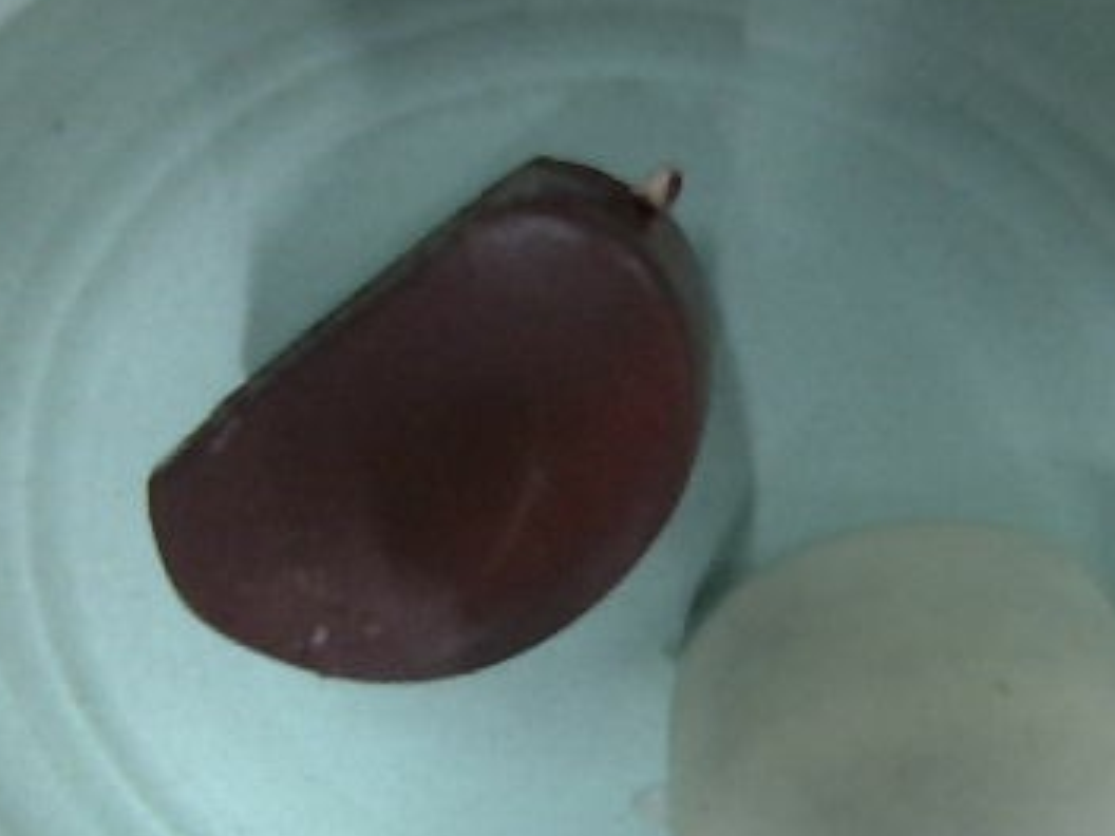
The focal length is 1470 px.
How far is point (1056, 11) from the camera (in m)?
0.147
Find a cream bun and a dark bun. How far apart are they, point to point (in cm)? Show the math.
Cream bun: at (920, 736), depth ≈ 16.3 cm
Dark bun: at (445, 479), depth ≈ 14.5 cm
Difference across the image ≈ 5.6 cm
Depth difference = 16.3 - 14.5 = 1.8 cm
Distance = sqrt(difference across the image^2 + depth difference^2) = sqrt(5.6^2 + 1.8^2) = 5.9 cm
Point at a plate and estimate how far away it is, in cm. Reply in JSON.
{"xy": [1015, 156], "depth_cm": 16.8}
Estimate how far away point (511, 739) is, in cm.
20.7
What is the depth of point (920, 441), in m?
0.188
